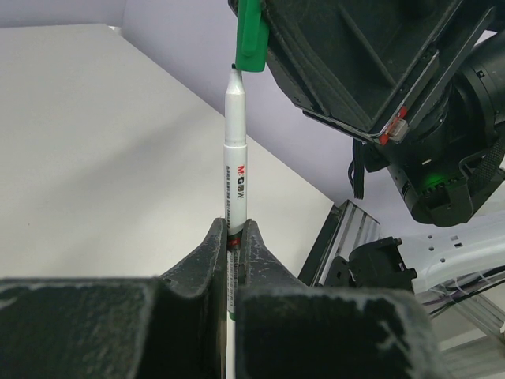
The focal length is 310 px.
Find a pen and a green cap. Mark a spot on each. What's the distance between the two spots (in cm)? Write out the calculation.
Pen: pixel (235, 144), depth ≈ 12.5 cm
Green cap: pixel (253, 31), depth ≈ 10.5 cm
Gap in the image plane ≈ 3.6 cm
Depth gap = 12.5 − 10.5 = 2.0 cm
Straight-line distance = √(gap in the image plane² + depth gap²) = √(3.6² + 2.0²) = 4.1 cm
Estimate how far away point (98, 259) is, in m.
0.381
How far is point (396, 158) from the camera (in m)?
0.251
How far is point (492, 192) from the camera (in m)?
0.236
